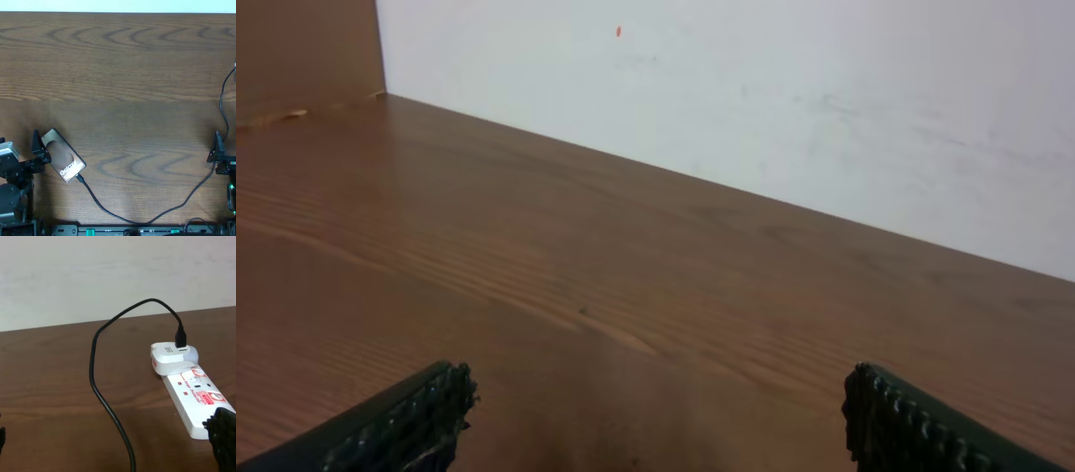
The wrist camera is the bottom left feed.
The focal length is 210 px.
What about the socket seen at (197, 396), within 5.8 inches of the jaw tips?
no
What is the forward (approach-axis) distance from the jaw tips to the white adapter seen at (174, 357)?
The forward distance from the fingertips along the gripper's pointing direction to the white adapter seen at (174, 357) is 8.8 inches.
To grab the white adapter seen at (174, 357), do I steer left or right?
To bring the tool in line with the white adapter seen at (174, 357), nudge it right.
